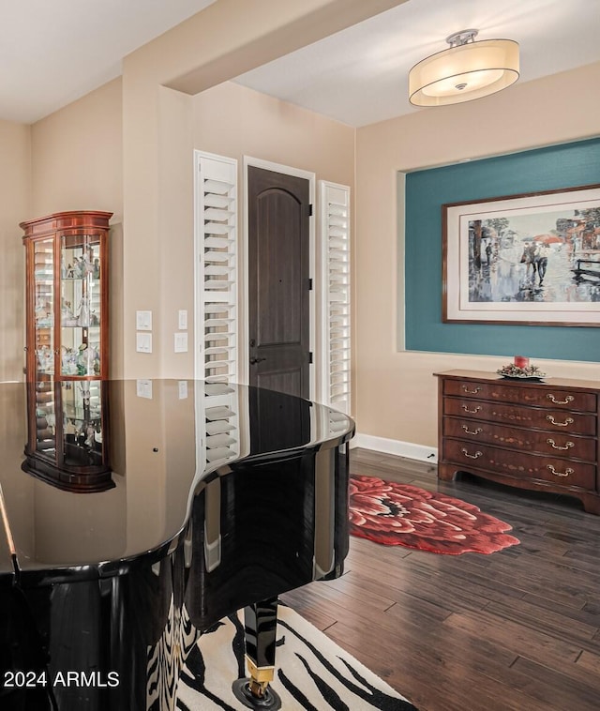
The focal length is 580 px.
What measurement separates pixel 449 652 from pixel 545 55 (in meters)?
3.53

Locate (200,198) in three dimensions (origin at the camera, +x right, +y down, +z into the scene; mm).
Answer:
(-673, -1059, 3930)

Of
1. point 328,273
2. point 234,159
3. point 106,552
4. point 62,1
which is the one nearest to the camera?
point 106,552

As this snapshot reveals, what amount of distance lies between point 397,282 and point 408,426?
4.08ft

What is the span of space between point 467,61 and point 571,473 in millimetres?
2569

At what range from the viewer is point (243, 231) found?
14.0ft

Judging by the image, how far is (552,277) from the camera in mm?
4234

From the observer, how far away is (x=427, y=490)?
13.6 ft

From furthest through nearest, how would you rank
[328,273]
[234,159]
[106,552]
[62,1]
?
[328,273]
[234,159]
[62,1]
[106,552]

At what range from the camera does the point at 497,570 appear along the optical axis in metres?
2.88

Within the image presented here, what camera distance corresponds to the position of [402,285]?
16.8 feet

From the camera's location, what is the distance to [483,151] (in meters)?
4.39

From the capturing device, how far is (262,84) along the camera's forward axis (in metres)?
4.21

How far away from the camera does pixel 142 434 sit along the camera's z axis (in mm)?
1937

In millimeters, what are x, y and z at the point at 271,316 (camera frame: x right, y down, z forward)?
(-222, -302, 4523)

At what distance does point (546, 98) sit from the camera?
408 cm

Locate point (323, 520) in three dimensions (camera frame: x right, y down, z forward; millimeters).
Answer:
(68, 465, 1646)

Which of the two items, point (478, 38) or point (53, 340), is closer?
point (478, 38)

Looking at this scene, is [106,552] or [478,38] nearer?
[106,552]

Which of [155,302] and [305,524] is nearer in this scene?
[305,524]

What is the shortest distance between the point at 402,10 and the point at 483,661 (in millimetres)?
3151

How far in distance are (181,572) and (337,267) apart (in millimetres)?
4167

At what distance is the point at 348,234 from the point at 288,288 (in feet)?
2.93
